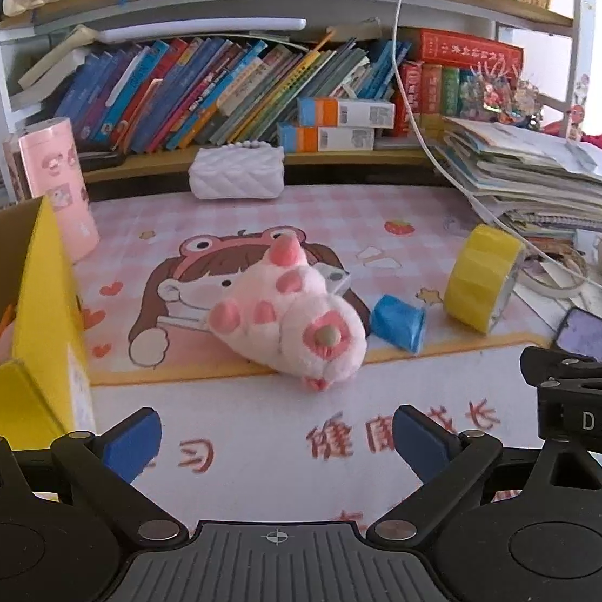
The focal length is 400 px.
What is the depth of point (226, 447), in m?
0.24
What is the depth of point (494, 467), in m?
0.08
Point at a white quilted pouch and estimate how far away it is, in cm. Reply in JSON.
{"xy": [248, 169], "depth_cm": 48.3}
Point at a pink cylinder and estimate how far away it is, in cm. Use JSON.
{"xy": [50, 157], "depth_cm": 34.2}
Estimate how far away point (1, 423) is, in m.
0.15
